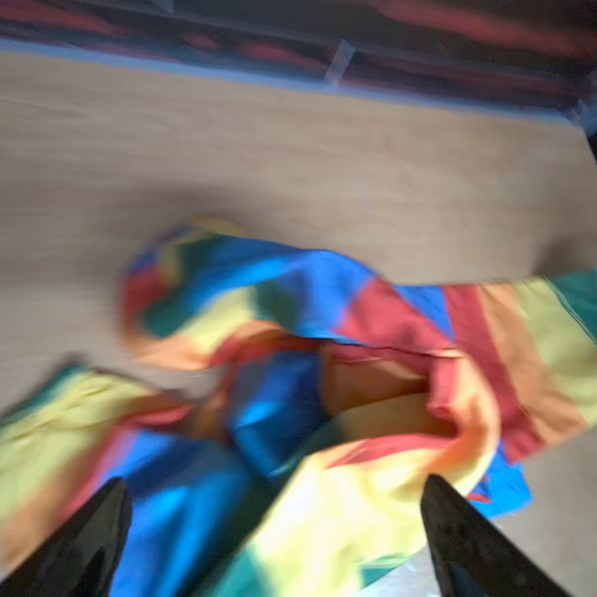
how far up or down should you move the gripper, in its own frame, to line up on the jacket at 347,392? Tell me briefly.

The gripper should go 3.5in down.

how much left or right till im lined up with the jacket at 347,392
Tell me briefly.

2.5in right or so.

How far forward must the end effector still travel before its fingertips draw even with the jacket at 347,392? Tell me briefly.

Around 5.5in to go.

